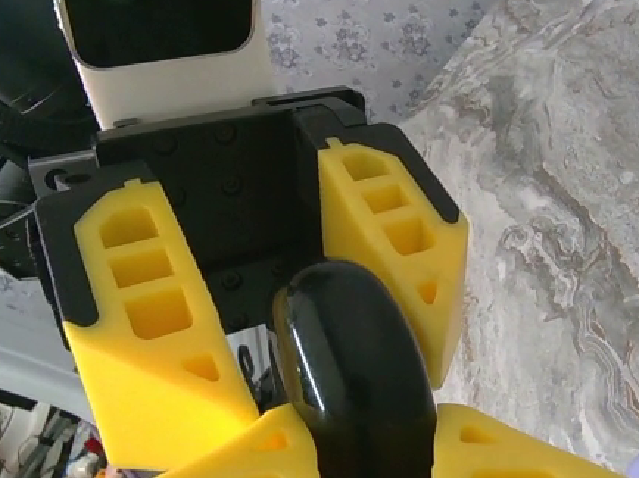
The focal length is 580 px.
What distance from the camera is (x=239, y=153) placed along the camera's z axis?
0.159 metres

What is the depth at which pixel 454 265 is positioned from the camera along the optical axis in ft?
0.412

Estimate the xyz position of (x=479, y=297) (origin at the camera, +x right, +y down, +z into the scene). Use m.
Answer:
(0.128, 0.047, 0.453)

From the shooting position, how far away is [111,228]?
0.413ft

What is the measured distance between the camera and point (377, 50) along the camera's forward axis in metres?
0.730

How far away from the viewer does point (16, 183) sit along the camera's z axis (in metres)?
0.263

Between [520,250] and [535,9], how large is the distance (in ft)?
0.995

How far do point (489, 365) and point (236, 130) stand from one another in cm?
31.8

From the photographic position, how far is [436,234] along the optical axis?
0.429 feet

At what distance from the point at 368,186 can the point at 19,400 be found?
4.920 ft

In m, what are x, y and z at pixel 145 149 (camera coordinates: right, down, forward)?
(-0.044, -0.023, 0.149)

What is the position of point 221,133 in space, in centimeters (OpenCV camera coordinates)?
(-2.6, -2.8, 15.5)

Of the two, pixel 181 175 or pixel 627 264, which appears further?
pixel 627 264

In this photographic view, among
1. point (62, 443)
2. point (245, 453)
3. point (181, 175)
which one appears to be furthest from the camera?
point (62, 443)

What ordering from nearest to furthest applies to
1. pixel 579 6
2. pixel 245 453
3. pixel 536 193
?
pixel 245 453 → pixel 536 193 → pixel 579 6

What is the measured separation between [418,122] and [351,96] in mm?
516

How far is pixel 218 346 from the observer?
107 millimetres

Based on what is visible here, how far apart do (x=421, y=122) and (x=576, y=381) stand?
15.71 inches

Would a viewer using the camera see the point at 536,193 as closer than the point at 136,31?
No

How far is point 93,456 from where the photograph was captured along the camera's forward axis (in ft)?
3.164

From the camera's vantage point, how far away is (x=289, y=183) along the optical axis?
168 mm

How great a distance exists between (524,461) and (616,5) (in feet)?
1.743

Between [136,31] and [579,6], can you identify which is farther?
[579,6]
